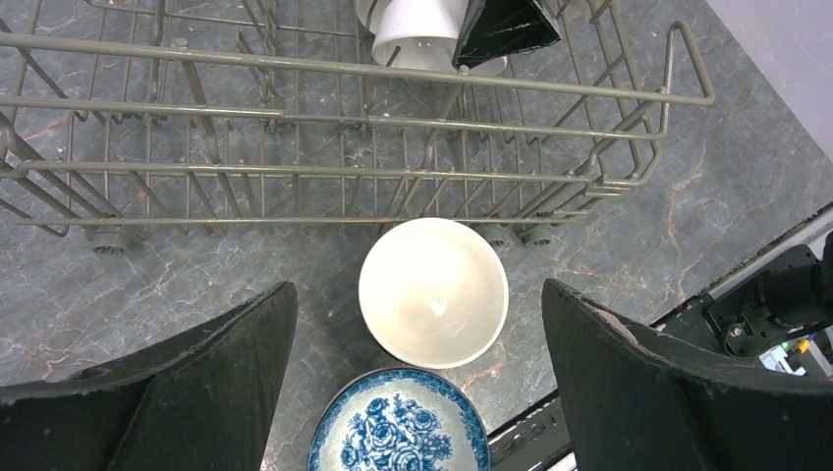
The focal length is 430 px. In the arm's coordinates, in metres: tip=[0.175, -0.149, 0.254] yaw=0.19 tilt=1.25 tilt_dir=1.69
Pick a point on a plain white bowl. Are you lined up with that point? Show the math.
Plain white bowl: pixel (432, 280)
Spot straight below the gripper: (361, 353)
Offset right in the picture: about 0.055 m
Offset up in the picture: about 0.058 m
Picture right, in the arm's axes = (cos(yaw), sin(yaw)) = (cos(0.19), sin(0.19)) = (0.982, 0.189)
Picture up, in the arm's axes = (-sin(yaw), cos(yaw)) = (-0.189, 0.982)
Move = offset right * picture right + offset up * picture up = 0.055 * (0.982, 0.189) + 0.058 * (-0.189, 0.982) = (0.043, 0.067) m
Goal = tip + move = (0.175, -0.149) + (0.043, 0.067) = (0.218, -0.082) m
Length of the move = sqrt(0.043^2 + 0.067^2) = 0.080 m
Lined up (within 0.02 m)? 0.080 >= 0.02, so no
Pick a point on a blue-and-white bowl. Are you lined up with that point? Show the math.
Blue-and-white bowl: pixel (400, 424)
Spot straight below the gripper: (361, 353)
Offset right in the picture: about 0.028 m
Offset up in the picture: about -0.056 m
Picture right, in the arm's axes = (cos(yaw), sin(yaw)) = (cos(0.19), sin(0.19)) = (0.982, 0.189)
Picture up, in the arm's axes = (-sin(yaw), cos(yaw)) = (-0.189, 0.982)
Move = offset right * picture right + offset up * picture up = 0.028 * (0.982, 0.189) + (-0.056) * (-0.189, 0.982) = (0.038, -0.050) m
Goal = tip + move = (0.175, -0.149) + (0.038, -0.050) = (0.213, -0.199) m
Length of the move = sqrt(0.038^2 + (-0.050)^2) = 0.063 m
Lined up (within 0.02 m)? 0.063 >= 0.02, so no
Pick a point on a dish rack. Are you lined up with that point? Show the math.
Dish rack: pixel (252, 131)
Spot straight below the gripper: (361, 353)
Offset right in the picture: about -0.117 m
Offset up in the picture: about 0.211 m
Picture right, in the arm's axes = (cos(yaw), sin(yaw)) = (cos(0.19), sin(0.19)) = (0.982, 0.189)
Picture up, in the arm's axes = (-sin(yaw), cos(yaw)) = (-0.189, 0.982)
Move = offset right * picture right + offset up * picture up = -0.117 * (0.982, 0.189) + 0.211 * (-0.189, 0.982) = (-0.155, 0.185) m
Goal = tip + move = (0.175, -0.149) + (-0.155, 0.185) = (0.020, 0.036) m
Length of the move = sqrt((-0.155)^2 + 0.185^2) = 0.241 m
Lined up (within 0.02 m)? 0.241 >= 0.02, so no
